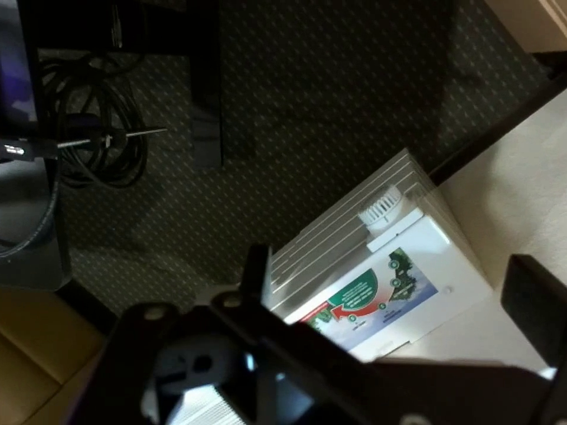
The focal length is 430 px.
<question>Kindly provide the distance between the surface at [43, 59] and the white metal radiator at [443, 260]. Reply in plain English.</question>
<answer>About 55.0 cm.</answer>
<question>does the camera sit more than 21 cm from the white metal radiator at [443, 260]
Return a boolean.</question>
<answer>True</answer>
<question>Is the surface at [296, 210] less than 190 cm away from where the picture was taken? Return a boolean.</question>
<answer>True</answer>
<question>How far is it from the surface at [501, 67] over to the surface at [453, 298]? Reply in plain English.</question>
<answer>~70.5 cm</answer>
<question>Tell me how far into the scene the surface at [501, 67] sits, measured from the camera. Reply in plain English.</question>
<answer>98.3 cm, roughly.</answer>
